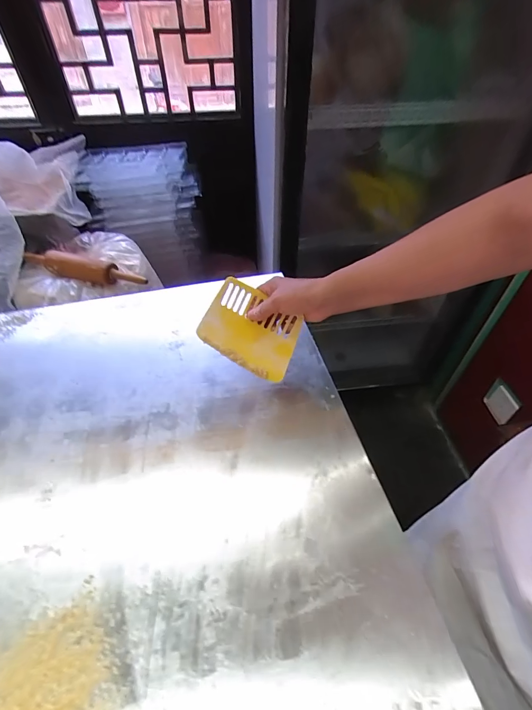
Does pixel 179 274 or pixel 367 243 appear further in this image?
pixel 179 274

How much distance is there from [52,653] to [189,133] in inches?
50.03

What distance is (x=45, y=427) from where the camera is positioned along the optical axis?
20.97 inches

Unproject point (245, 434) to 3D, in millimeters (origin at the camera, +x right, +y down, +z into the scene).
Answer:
(-31, 116, 525)

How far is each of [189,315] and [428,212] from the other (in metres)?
0.742

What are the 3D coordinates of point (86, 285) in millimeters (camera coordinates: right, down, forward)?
(-423, -164, 841)

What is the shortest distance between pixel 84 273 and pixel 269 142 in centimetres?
94.8

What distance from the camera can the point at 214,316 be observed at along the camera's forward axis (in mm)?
586

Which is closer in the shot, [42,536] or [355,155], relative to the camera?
[42,536]

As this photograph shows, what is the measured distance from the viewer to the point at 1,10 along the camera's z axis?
35.86 inches

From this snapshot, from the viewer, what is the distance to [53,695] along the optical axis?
33.9 centimetres

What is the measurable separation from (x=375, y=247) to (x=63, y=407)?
2.877 feet

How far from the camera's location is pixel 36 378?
59.0 cm

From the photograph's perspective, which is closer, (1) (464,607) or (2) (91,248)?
(1) (464,607)

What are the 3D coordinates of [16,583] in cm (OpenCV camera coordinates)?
(-28.0, 25.7, 40.2)

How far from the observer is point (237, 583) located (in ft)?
1.317

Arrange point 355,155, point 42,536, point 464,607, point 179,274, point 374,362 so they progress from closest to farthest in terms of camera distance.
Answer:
1. point 42,536
2. point 464,607
3. point 355,155
4. point 179,274
5. point 374,362

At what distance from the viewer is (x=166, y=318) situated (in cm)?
68.9

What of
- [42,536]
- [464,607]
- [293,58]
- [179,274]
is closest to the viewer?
[42,536]

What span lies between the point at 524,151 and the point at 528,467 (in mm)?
734

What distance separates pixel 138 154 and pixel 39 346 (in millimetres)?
748

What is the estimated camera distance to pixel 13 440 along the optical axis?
0.522 metres

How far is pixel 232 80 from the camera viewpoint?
1.160 metres
